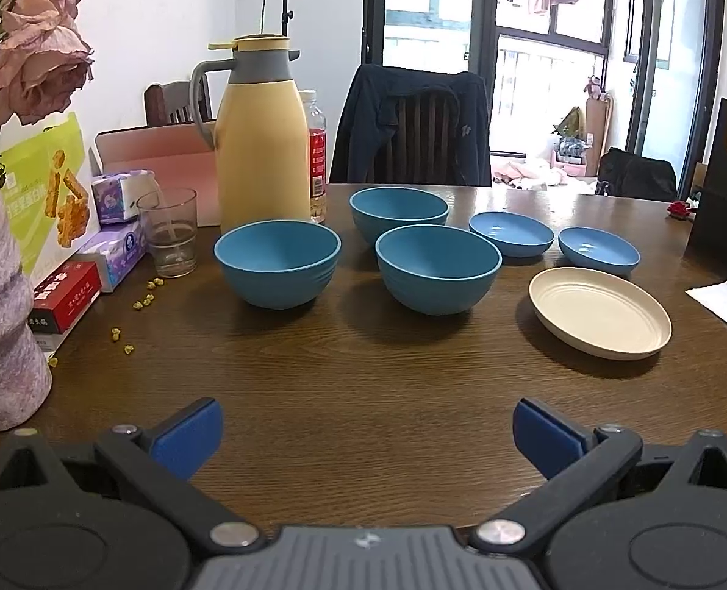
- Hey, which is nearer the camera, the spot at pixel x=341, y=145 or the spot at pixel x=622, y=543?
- The spot at pixel x=622, y=543.
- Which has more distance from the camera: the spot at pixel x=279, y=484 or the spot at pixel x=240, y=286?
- The spot at pixel x=240, y=286.
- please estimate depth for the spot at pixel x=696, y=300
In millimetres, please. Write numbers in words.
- Five hundred eighty-eight millimetres.
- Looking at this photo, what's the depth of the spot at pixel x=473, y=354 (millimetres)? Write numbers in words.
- Four hundred seventy-seven millimetres.
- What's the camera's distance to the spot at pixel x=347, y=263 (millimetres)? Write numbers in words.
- Six hundred forty-two millimetres.
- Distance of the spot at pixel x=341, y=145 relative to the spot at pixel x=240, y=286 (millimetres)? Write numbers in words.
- One thousand one hundred thirty-three millimetres.
